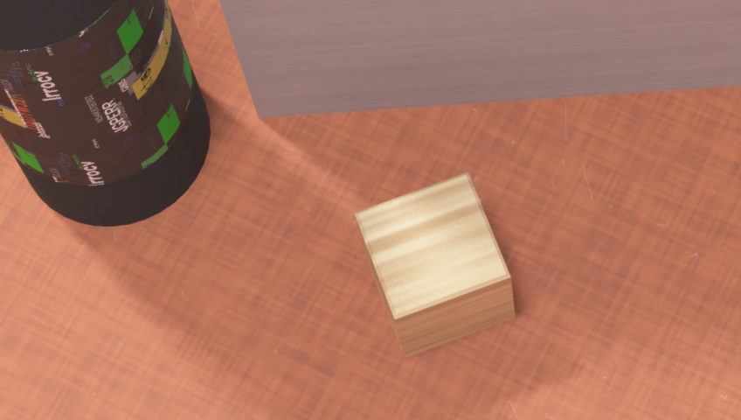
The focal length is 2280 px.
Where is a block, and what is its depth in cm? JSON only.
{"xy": [436, 264], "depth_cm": 81.8}
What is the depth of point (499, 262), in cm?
81.6
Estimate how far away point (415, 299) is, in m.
0.814
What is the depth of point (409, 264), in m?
0.819
